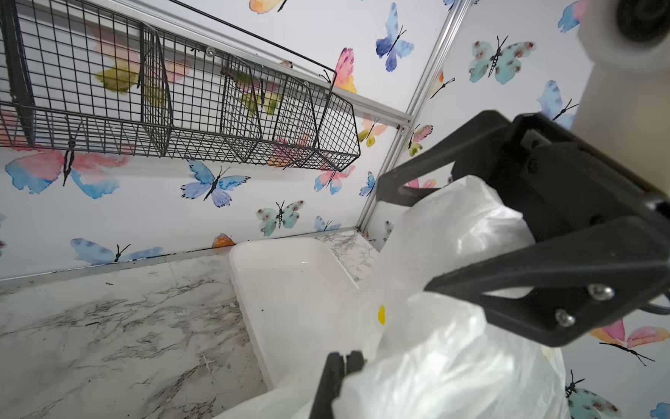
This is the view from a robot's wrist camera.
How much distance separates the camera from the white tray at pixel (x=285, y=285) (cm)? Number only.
59.0

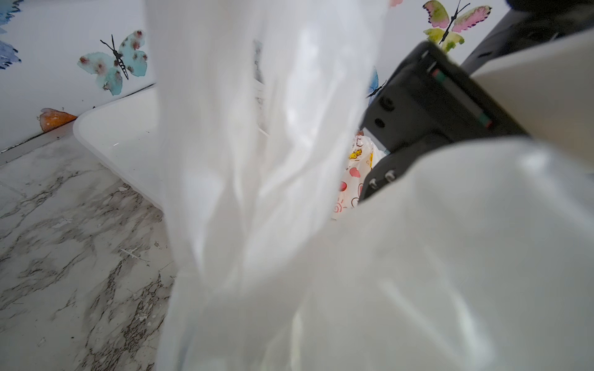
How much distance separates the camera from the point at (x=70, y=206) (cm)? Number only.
31.8

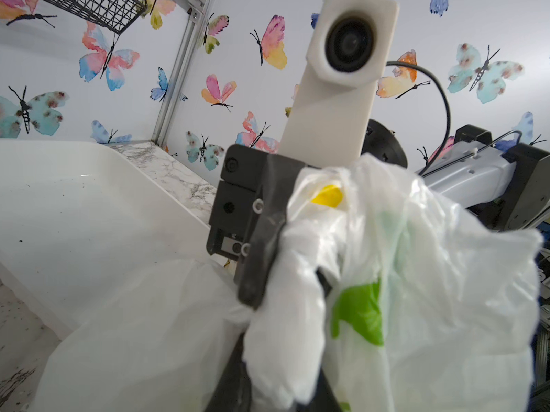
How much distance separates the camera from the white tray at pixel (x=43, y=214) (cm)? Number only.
34.8

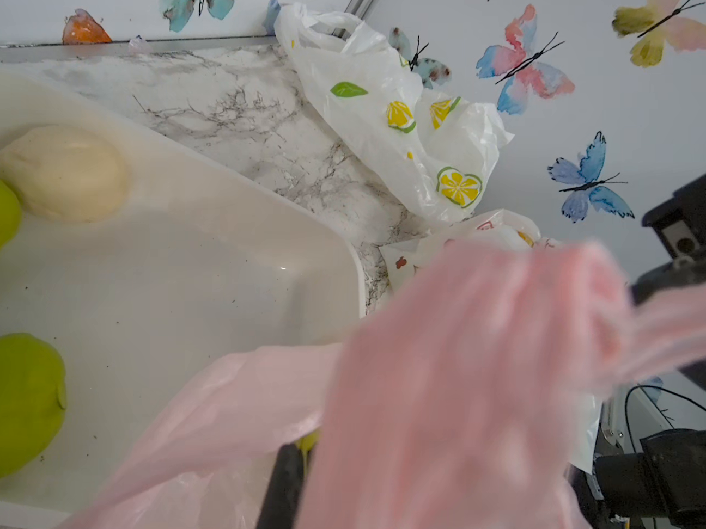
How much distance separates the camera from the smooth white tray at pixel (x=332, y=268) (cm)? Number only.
36.9

